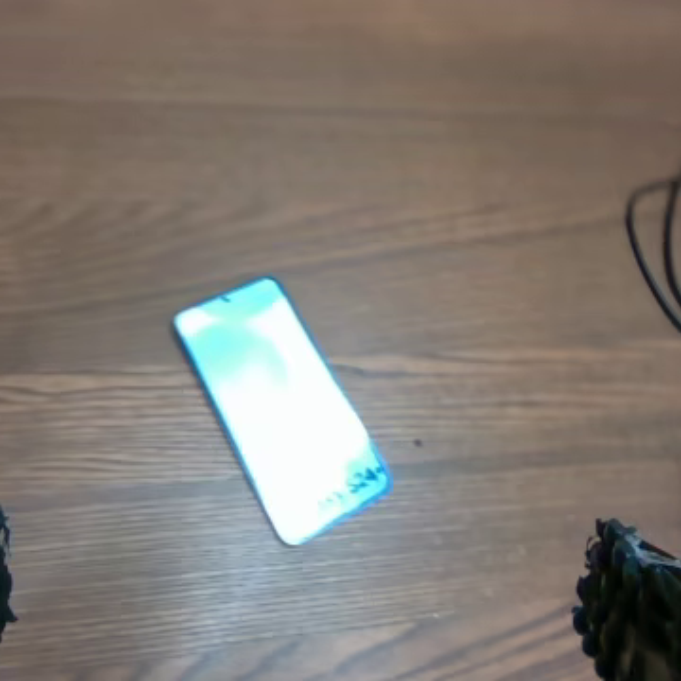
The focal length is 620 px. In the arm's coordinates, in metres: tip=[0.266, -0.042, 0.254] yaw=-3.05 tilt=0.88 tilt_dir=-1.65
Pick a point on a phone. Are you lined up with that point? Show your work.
Phone: at (309, 456)
Going straight down, the gripper lands at: (203, 592)
Offset right in the picture: about 0.056 m
Offset up in the picture: about 0.075 m
Picture right, in the arm's axes = (cos(yaw), sin(yaw)) = (cos(-3.05), sin(-3.05)) = (-0.996, -0.091)
Picture up, in the arm's axes = (-sin(yaw), cos(yaw)) = (0.091, -0.996)
Move = offset right * picture right + offset up * picture up = 0.056 * (-0.996, -0.091) + 0.075 * (0.091, -0.996) = (-0.049, -0.080) m
Target = tip + move = (0.266, -0.042) + (-0.049, -0.080) = (0.217, -0.122) m
Distance to move = sqrt((-0.049)^2 + (-0.080)^2) = 0.094 m
Lined up (within 0.02 m)? 0.094 >= 0.02, so no
